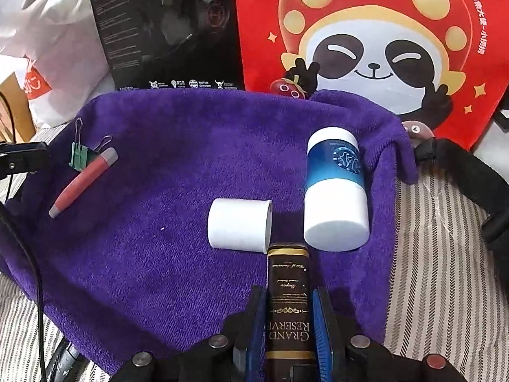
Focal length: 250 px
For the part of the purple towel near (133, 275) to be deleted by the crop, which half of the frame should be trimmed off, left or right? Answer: left
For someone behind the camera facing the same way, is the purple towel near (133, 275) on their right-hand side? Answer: no
